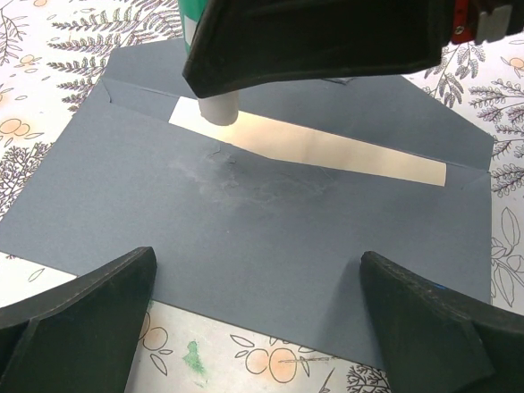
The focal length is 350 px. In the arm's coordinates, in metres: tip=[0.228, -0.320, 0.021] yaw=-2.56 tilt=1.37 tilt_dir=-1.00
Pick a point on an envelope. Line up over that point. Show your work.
Envelope: at (260, 226)
Spot straight below the gripper: (256, 262)
Offset right in the picture ≈ 0.001 m
Offset up in the picture ≈ 0.018 m
Picture right, in the arm's axes = (cos(yaw), sin(yaw)) = (cos(-2.56), sin(-2.56)) = (-0.836, -0.549)
Picture up, in the arm's axes = (-sin(yaw), cos(yaw)) = (0.549, -0.836)
Move = offset right · picture right + offset up · picture up = 0.001 · (-0.836, -0.549) + 0.018 · (0.549, -0.836) = (0.009, -0.016) m
Target = tip + move = (0.228, -0.320) + (0.009, -0.016) = (0.237, -0.336) m
Length of the move = √(0.009² + (-0.016)²) = 0.018 m
Lined up already (within 0.02 m)? 0.018 < 0.02, so yes
